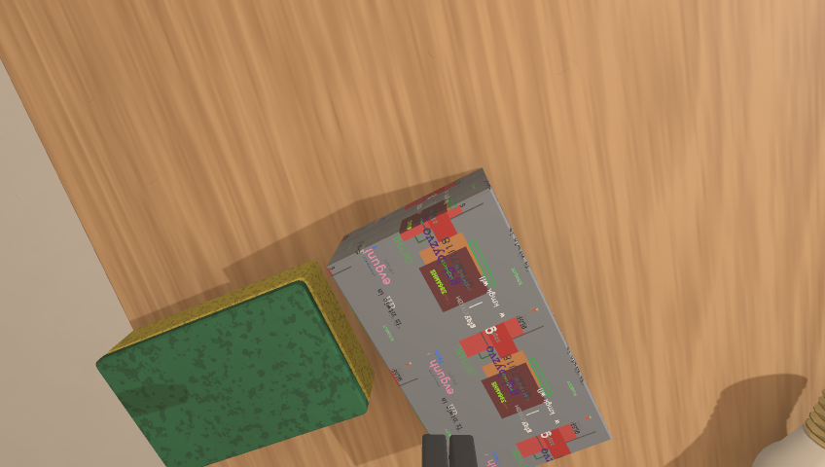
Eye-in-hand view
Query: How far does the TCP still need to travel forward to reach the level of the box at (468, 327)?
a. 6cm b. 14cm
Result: a.
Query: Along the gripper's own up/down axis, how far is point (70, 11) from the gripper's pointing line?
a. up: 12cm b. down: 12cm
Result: a.
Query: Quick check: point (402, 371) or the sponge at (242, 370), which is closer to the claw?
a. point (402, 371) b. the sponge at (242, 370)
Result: a.
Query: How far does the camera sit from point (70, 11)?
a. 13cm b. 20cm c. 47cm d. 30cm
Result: b.
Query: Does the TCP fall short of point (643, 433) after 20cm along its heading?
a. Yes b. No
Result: b.
